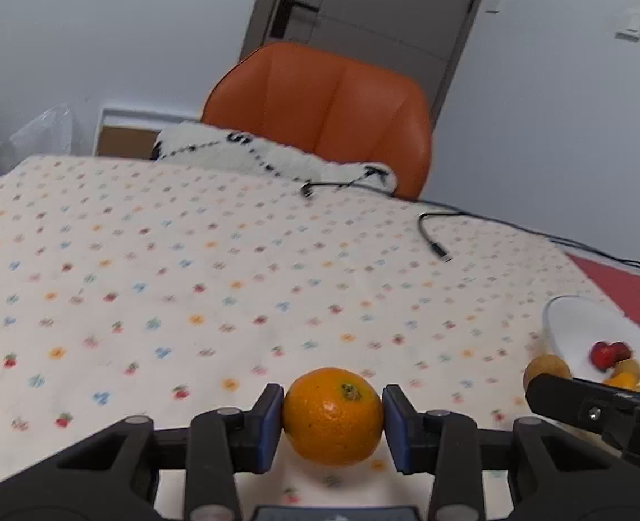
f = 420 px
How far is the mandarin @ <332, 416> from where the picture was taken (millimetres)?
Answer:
126 millimetres.
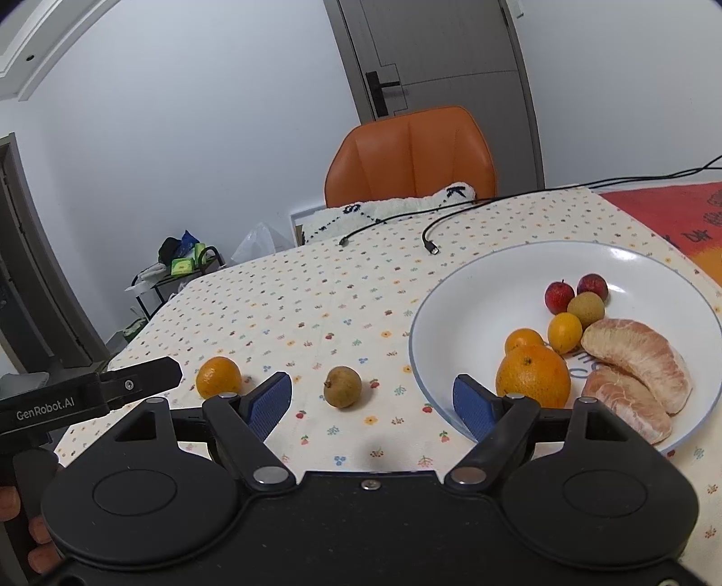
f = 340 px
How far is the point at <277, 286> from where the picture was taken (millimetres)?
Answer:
422 millimetres.
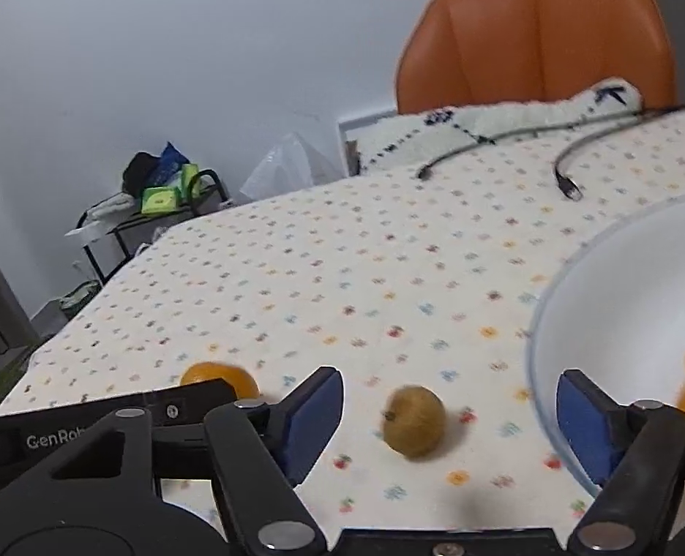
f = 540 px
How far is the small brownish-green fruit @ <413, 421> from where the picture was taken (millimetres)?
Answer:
203 millimetres.
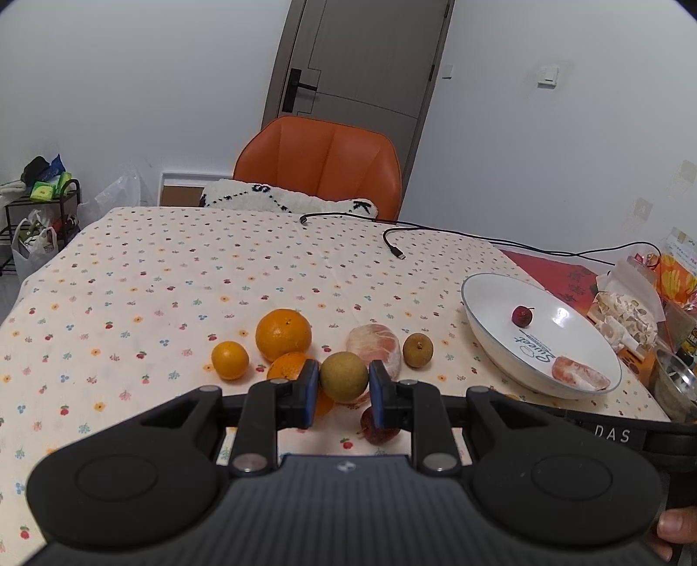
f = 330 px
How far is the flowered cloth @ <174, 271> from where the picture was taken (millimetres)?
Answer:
291 millimetres.
